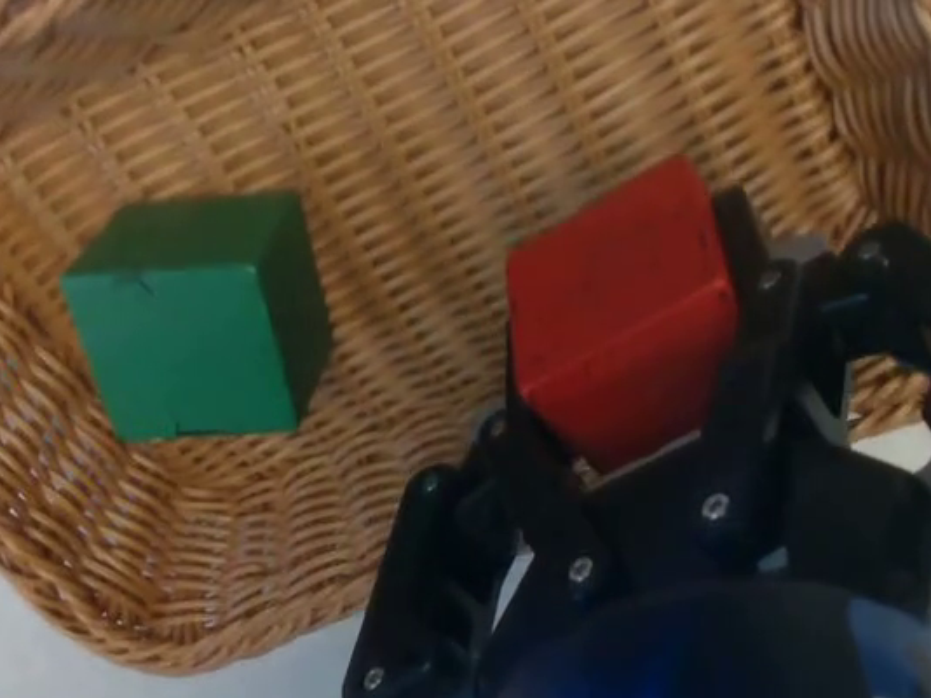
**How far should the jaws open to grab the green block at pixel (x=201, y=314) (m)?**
About 0.071 meters across.

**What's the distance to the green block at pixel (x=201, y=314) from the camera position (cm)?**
Its depth is about 26.6 centimeters.

